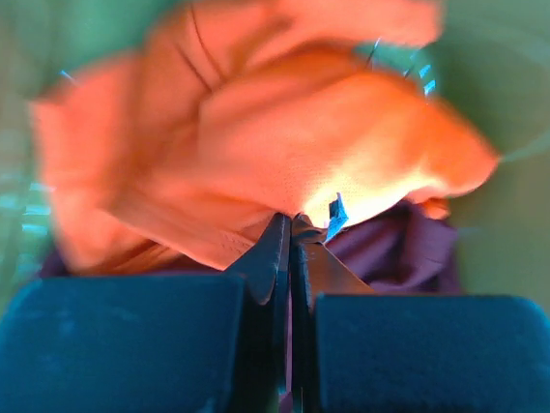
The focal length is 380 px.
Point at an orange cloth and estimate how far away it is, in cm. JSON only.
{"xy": [244, 115], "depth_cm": 17.1}
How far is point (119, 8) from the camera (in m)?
0.223
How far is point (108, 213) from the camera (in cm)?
21.1
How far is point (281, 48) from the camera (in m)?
0.181
